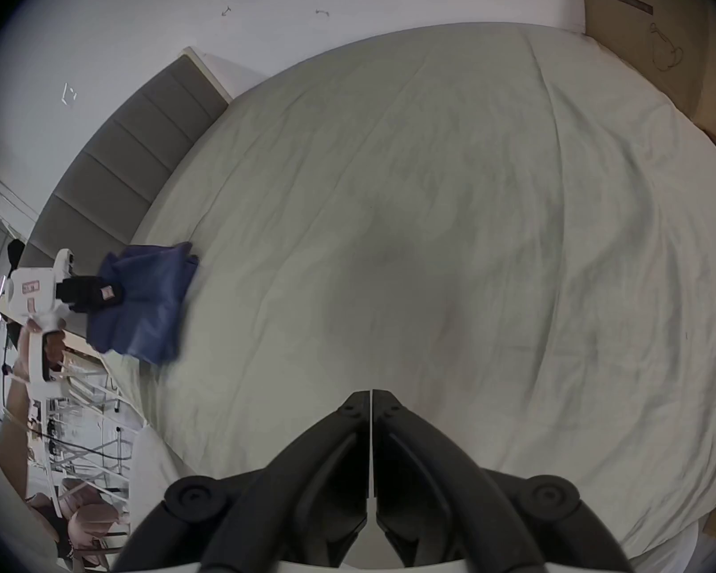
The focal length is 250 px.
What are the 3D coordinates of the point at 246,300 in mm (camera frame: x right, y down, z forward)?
(-113, 14, 240)

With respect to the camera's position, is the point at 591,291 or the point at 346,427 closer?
the point at 346,427

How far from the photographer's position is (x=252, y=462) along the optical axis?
0.17 metres

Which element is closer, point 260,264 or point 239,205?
point 260,264

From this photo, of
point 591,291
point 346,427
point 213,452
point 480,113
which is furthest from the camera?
point 480,113

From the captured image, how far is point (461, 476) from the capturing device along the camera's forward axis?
4.9 cm

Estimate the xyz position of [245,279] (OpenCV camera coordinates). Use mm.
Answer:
(-120, -8, 254)

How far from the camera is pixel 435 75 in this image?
0.31 meters

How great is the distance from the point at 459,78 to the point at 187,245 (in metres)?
0.50

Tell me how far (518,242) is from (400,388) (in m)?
0.14

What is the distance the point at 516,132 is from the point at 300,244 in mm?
261

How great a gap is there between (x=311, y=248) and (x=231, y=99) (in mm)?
1203

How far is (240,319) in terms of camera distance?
0.23 metres

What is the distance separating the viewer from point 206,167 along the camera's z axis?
1.604ft

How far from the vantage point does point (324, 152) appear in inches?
11.78

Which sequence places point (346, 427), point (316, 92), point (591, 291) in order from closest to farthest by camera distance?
point (346, 427) → point (591, 291) → point (316, 92)

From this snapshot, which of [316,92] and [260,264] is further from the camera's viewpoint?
[316,92]

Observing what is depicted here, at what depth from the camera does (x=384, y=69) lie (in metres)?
0.38

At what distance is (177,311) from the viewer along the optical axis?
28.3cm

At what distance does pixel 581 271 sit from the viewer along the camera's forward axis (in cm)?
13.3

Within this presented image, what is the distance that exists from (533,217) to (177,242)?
0.51 meters

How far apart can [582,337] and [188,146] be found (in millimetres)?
1172

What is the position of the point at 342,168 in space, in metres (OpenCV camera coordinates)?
(-0.019, -0.136, 0.271)
